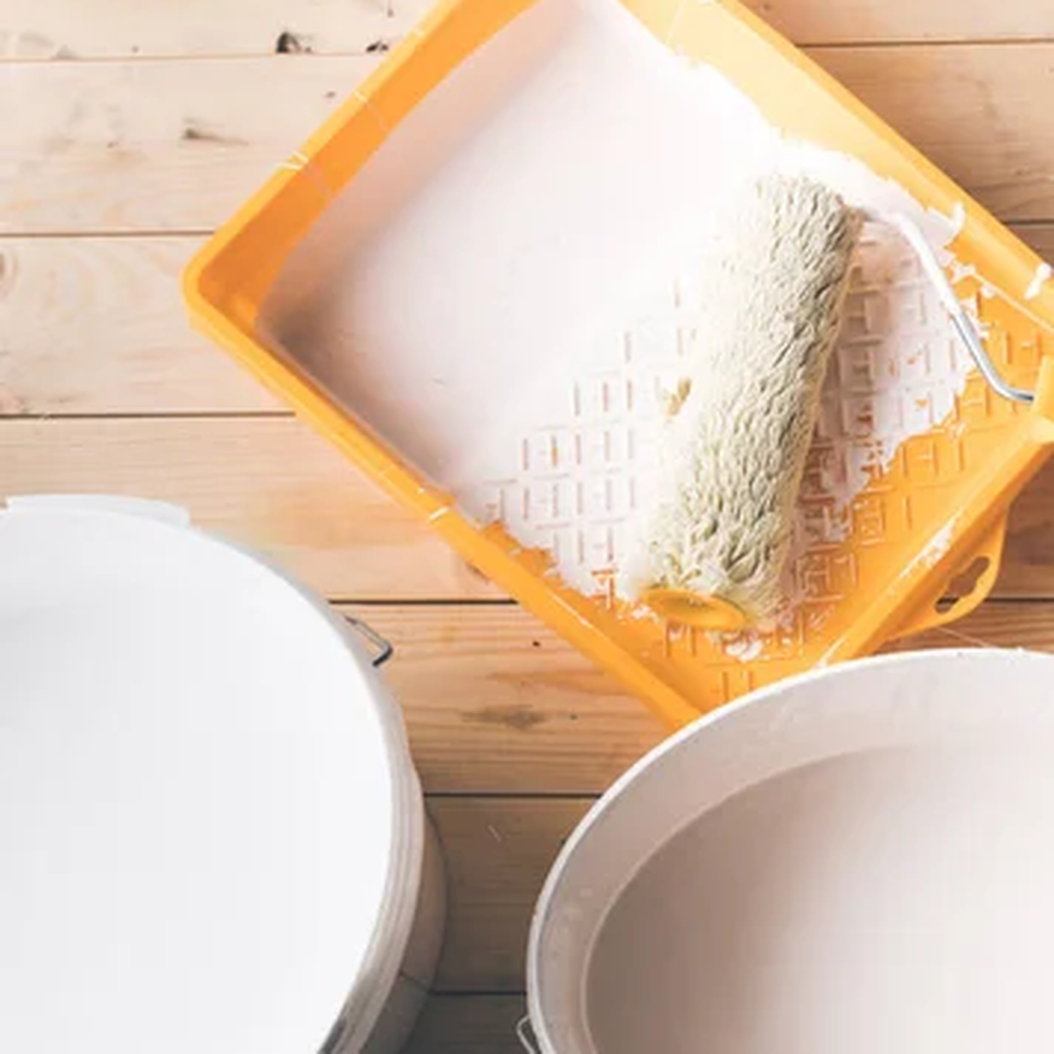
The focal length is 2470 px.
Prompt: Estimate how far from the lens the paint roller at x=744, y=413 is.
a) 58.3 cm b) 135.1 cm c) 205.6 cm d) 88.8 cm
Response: d

